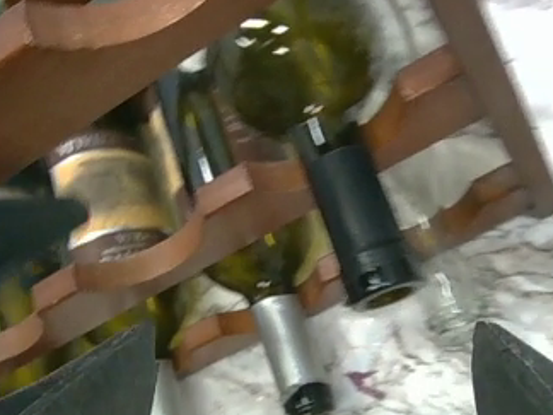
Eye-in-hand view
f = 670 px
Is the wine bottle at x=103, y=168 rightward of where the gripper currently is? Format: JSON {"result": false}
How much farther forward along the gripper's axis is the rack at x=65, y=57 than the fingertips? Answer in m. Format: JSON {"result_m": 0.077}
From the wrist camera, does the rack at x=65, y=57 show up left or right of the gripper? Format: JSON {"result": "left"}
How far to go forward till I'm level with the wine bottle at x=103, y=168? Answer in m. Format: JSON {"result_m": 0.234}
